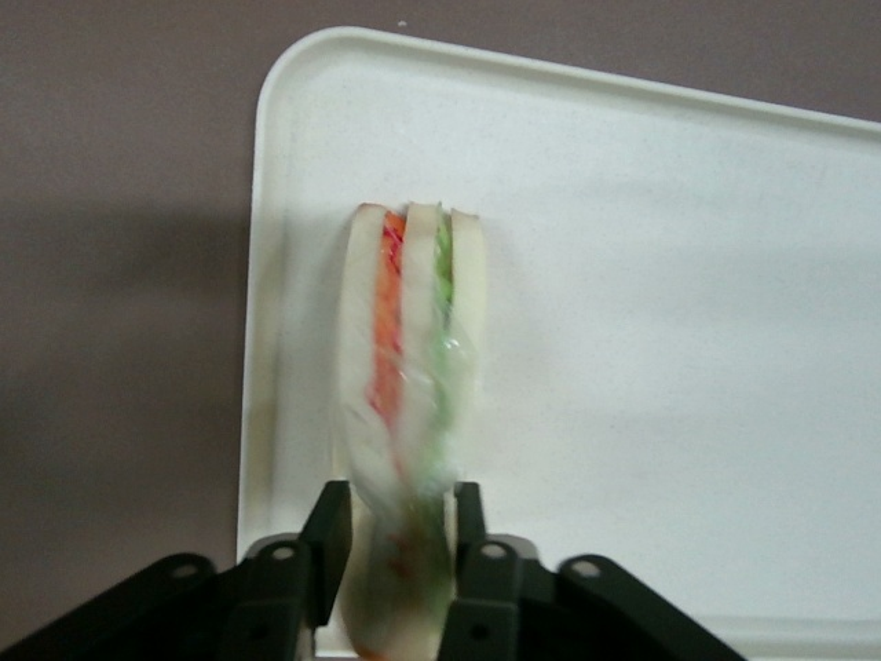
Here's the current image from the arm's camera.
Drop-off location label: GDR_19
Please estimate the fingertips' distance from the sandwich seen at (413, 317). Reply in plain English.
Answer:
0.059 meters.
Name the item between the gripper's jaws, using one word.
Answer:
Sandwich
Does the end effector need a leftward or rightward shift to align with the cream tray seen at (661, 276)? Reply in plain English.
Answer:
Right, no doubt.
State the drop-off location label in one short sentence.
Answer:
The drop-off location label is GDR_19.
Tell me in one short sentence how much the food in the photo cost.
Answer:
I can't tell its price from the photo.
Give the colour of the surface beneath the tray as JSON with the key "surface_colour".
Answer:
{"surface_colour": "greyish brown"}
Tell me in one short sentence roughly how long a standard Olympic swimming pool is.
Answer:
An Olympic swimming pool is 50 metres long.
